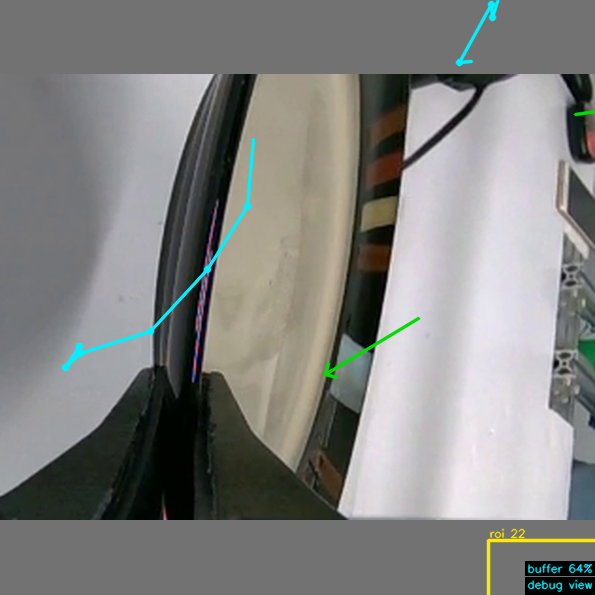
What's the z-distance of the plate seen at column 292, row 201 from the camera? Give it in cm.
roughly 21.3 cm
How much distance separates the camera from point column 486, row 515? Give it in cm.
roughly 76.5 cm
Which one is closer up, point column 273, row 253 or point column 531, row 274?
point column 273, row 253
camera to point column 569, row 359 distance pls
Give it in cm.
roughly 93.0 cm
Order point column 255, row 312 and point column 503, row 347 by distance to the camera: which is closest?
point column 255, row 312
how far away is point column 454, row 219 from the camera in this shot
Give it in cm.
roughly 75.6 cm
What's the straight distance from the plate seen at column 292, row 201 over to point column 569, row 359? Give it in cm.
roughly 79.4 cm
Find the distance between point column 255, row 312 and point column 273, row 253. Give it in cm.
roughly 1.8 cm
